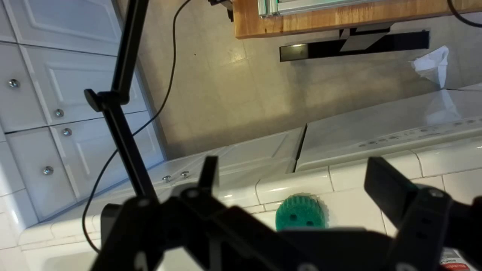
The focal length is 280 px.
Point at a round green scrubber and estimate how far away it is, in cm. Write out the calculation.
Pixel: (300, 212)
Endpoints: (276, 213), (322, 211)
Apparent size = √((322 − 276)² + (213 − 211)²) = 46 px
Real size ≈ 9.1 cm
Distance from the camera = focal length × real size ÷ apparent size = 280 × 9.1 ÷ 46 = 55.4 cm
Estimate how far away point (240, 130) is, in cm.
161.7
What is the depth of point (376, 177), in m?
0.148
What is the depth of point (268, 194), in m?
0.597
